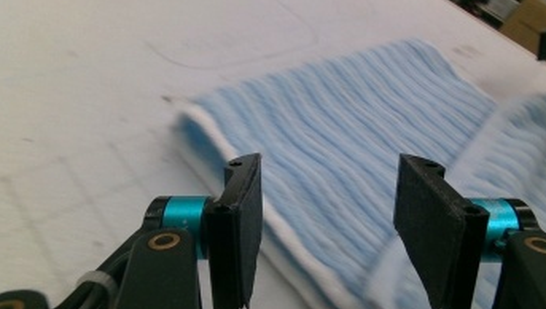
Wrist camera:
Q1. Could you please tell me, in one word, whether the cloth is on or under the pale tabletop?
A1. On

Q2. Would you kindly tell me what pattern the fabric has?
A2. The fabric has light blue and white stripes.

Q3. Verify: the spot at pixel column 89, row 239 has smaller depth from the camera than the towel at column 357, row 134. Yes or no?
A3. Yes

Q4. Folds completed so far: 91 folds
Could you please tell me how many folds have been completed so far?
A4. 91 folds

Q5. Can you estimate how far the spot at pixel column 188, row 58 is from the towel at column 357, row 134?
A5. 11.7 cm

Q6. Relative to the camera, is the spot at pixel column 478, row 148 farther off than the spot at pixel column 344, row 262? Yes or no?
A6. Yes

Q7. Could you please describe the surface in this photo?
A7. It is a flat, whitish surface with some faint lines and marks on it.

Q8. In this photo, does the spot at pixel column 464, row 193 lie less than 40 cm from the point the shot was taken from? Yes or no?
A8. Yes

